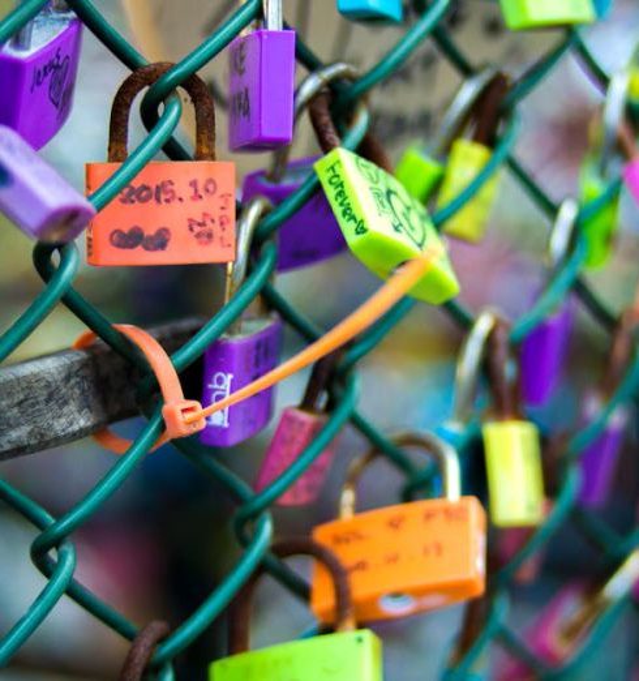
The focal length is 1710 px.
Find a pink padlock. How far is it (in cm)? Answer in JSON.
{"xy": [299, 440], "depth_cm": 49.3}
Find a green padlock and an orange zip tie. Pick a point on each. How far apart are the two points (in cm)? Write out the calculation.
Green padlock: pixel (377, 210), depth ≈ 43.3 cm
Orange zip tie: pixel (337, 332), depth ≈ 39.5 cm
Gap across the image ≈ 3.3 cm
Depth gap = 43.3 - 39.5 = 3.8 cm
Total distance = √(gap across the image² + depth gap²) = √(3.3² + 3.8²) = 5.0 cm
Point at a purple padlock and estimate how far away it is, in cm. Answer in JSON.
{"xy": [304, 223], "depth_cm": 47.9}
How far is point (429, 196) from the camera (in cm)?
53.8
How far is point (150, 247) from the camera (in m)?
0.420
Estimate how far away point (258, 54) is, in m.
0.425
